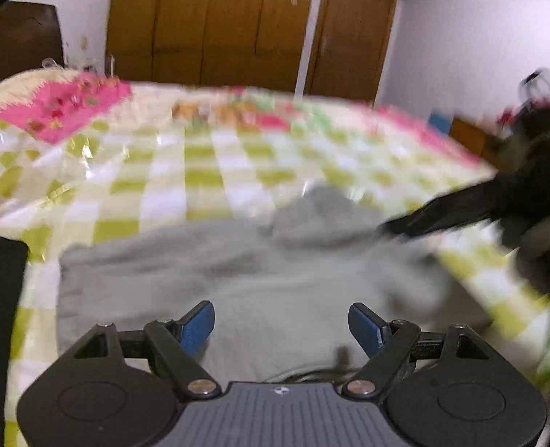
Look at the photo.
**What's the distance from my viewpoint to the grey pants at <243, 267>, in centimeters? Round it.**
22 centimetres

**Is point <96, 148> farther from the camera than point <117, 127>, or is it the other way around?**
point <117, 127>

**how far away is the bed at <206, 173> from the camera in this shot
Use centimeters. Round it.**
39 centimetres

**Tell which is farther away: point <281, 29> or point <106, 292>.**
point <281, 29>

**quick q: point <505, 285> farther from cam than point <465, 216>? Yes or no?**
yes

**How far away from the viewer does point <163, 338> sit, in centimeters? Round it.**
8 centimetres

